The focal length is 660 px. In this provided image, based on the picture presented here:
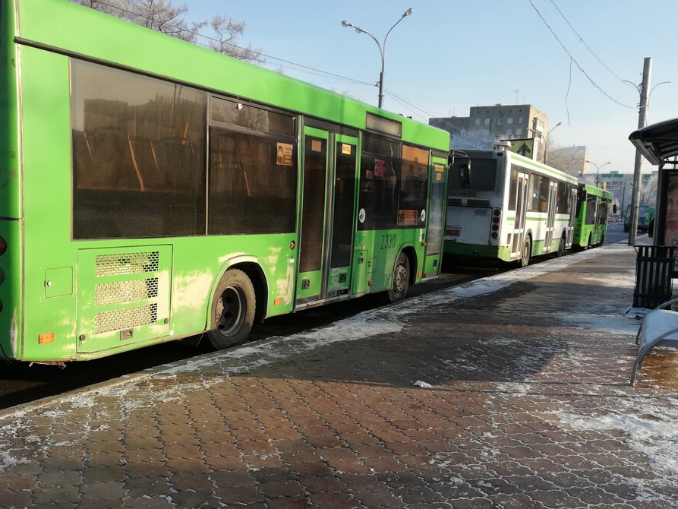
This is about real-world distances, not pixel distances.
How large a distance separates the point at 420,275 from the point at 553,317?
8.66ft

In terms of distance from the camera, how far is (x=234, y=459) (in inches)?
162

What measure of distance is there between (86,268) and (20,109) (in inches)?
51.4

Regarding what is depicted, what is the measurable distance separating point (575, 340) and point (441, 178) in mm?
4854

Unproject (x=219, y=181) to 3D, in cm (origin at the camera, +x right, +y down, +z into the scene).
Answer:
(-123, -75, 675)

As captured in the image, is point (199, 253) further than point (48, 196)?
Yes

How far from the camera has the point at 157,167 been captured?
593 cm

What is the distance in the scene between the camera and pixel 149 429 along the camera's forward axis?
14.9ft

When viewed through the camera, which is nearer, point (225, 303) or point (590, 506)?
point (590, 506)

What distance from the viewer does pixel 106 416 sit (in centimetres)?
472

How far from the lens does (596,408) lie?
5523 mm

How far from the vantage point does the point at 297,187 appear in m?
8.11

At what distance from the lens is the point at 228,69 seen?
6.85 m

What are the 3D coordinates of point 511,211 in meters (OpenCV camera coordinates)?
(4.49, -1.11, 17.55)

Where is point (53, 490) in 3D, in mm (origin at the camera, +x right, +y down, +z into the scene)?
(-1585, 1308, 3552)

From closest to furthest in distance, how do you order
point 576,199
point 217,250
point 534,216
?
1. point 217,250
2. point 534,216
3. point 576,199

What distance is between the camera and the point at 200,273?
260 inches

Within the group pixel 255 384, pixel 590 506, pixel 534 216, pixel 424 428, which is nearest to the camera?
pixel 590 506

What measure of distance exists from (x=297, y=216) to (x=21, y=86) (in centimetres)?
391

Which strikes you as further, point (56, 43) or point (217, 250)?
point (217, 250)

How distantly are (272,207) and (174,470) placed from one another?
4.20m

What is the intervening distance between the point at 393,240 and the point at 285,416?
20.1 feet

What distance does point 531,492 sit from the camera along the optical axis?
12.6ft
